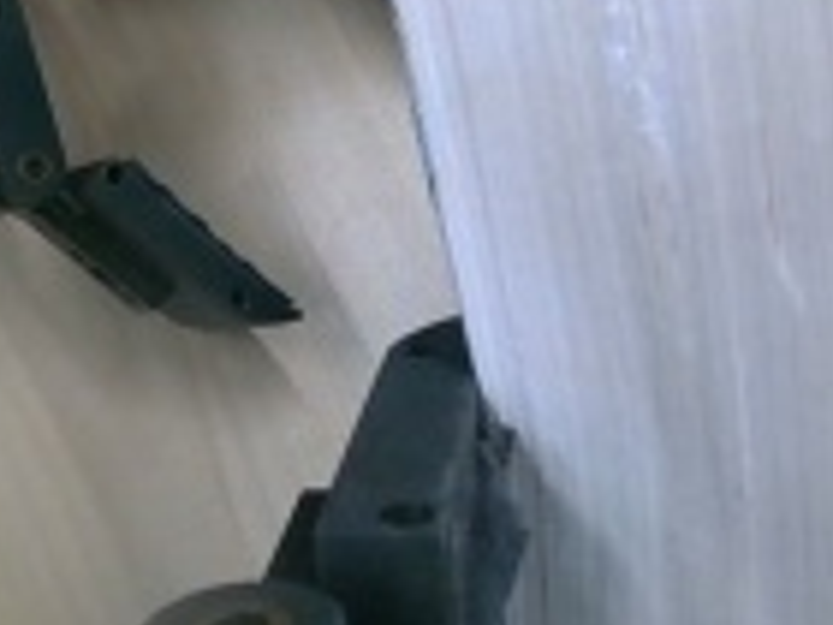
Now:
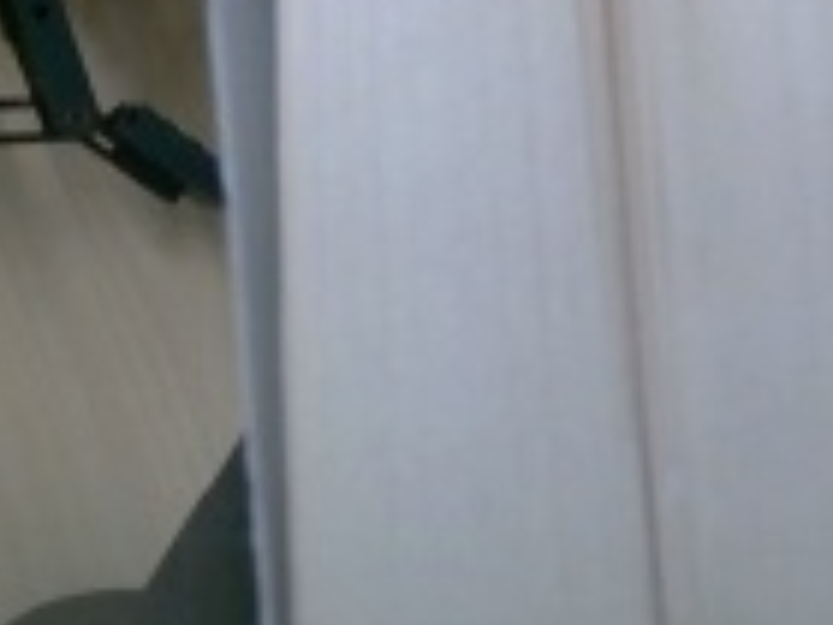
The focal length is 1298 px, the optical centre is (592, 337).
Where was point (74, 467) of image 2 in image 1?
out of view
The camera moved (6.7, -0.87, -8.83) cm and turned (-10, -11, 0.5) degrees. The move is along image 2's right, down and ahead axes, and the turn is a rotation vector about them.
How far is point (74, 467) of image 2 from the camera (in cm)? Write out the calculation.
Same point in image 1: out of view, so can't triangulate
Depth by eye ~ 31.0 cm
